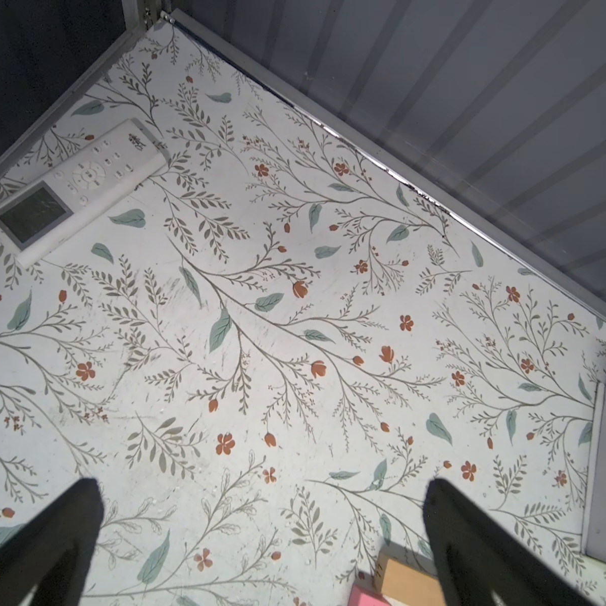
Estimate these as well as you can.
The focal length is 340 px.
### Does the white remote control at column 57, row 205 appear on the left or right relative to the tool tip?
left

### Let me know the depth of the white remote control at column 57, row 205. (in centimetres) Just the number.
29.0

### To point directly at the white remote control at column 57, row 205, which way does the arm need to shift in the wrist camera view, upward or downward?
up

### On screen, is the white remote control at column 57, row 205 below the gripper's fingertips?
no

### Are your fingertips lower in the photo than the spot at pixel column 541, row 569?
no

